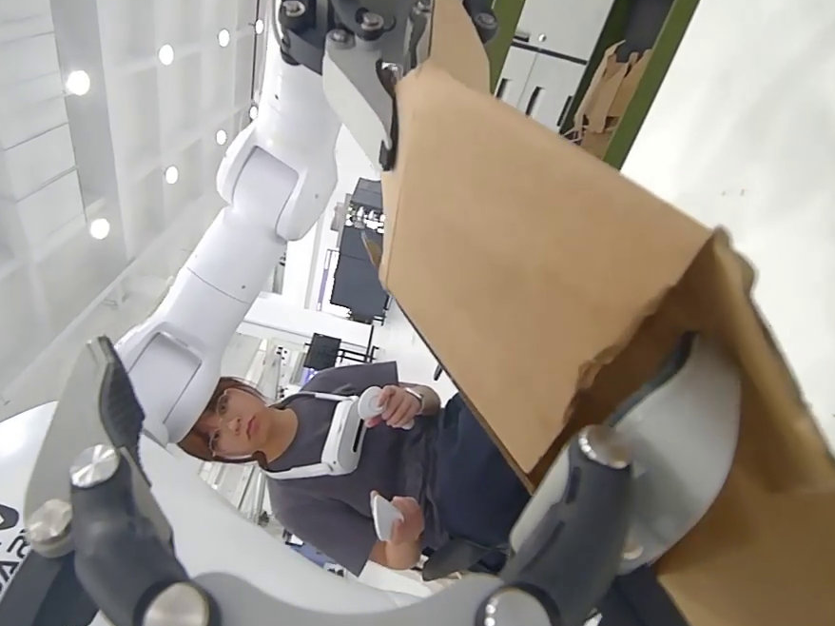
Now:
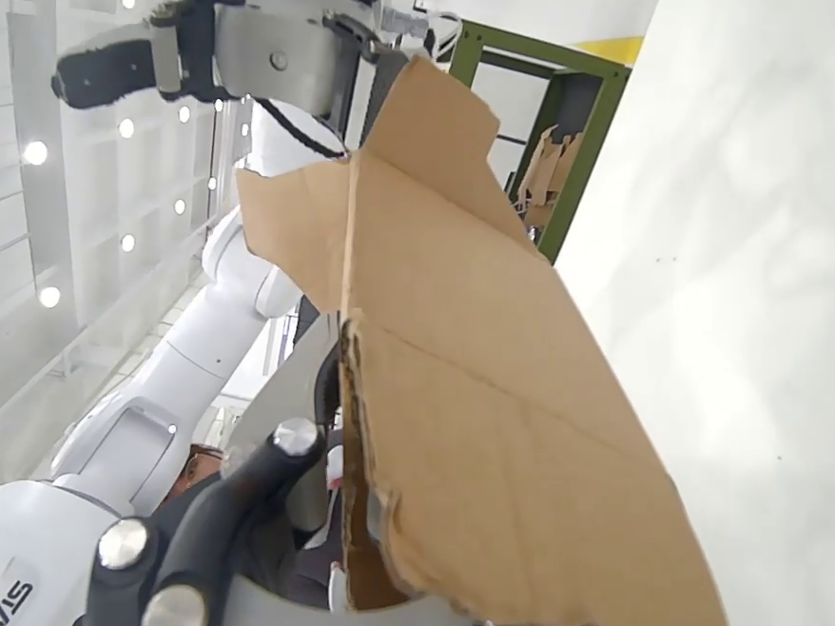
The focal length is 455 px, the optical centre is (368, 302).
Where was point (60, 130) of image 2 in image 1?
[101, 59]
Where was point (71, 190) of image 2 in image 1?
[115, 121]
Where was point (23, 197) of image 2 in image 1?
[69, 128]
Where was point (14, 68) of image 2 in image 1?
out of view
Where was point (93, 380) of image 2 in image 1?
[144, 308]
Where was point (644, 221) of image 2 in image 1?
[712, 148]
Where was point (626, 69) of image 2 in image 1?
out of view
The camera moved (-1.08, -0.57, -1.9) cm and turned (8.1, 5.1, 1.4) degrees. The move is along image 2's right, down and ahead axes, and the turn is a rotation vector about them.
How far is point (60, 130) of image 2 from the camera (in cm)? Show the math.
Match in image 1: (101, 59)
Lens distortion: too large to triangulate
Estimated depth ≈ 492.0 cm
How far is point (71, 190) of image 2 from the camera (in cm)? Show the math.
Match in image 1: (115, 121)
Lens distortion: small
With the camera's turn undone = (115, 121) rotated by (-8.1, -5.1, -1.4) degrees = (68, 191)
Shift in x = 68 − 71 = -3 px, too small to triangulate
Estimated depth ≈ 524.3 cm
